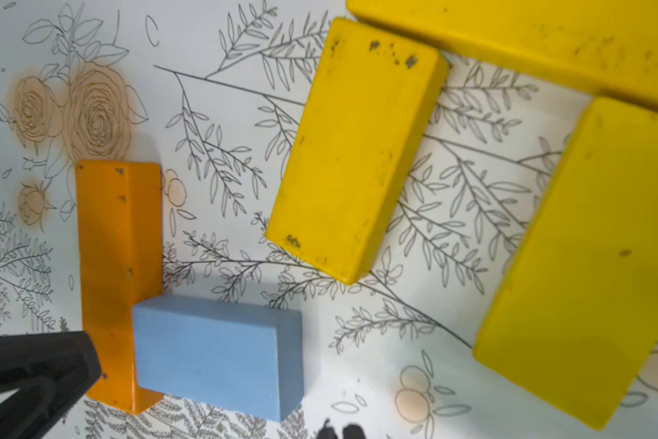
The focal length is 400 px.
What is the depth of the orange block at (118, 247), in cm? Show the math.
Actual size: about 8.6 cm
Edges: (118, 161), (120, 408)
Size in the image = sqrt((120 - 118)^2 + (408 - 161)^2) = 247 px
Distance from the camera = focal length * actual size / size in the image = 400 * 8.6 / 247 = 13.9 cm
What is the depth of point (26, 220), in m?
0.186
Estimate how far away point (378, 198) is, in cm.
10.1
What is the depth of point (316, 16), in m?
0.119
